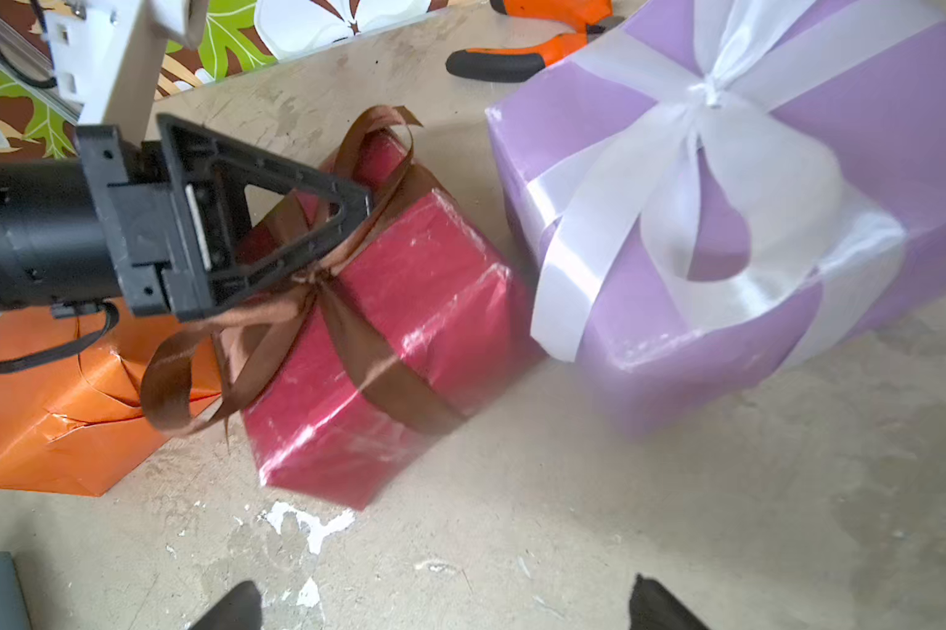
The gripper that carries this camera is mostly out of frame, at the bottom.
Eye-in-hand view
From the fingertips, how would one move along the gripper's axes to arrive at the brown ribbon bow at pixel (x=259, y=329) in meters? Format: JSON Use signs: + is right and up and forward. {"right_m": -0.087, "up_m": 0.017, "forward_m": 0.116}
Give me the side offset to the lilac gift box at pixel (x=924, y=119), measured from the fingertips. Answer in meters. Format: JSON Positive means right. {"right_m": 0.133}
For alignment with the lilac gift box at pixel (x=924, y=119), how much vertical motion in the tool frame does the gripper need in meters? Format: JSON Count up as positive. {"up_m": 0.094}
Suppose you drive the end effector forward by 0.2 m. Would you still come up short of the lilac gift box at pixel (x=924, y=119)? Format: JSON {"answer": false}
